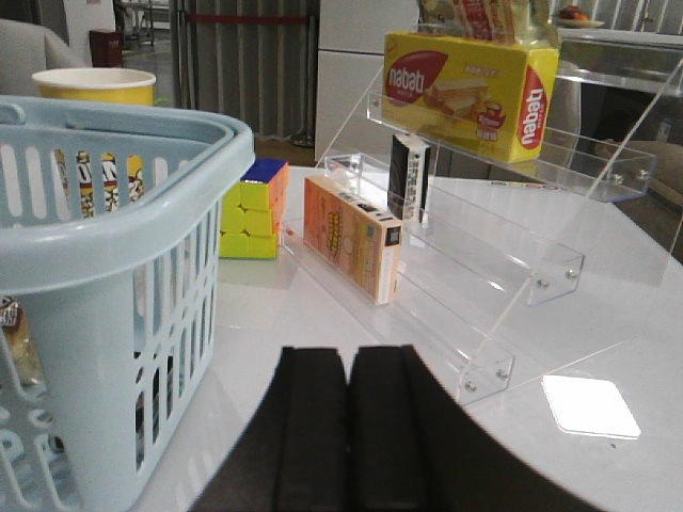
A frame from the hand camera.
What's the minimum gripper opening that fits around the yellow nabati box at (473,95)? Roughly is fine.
9 centimetres or so.
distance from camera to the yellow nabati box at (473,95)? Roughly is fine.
Roughly 47 centimetres from the viewpoint.
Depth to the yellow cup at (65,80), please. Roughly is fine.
Estimated at 56 centimetres.
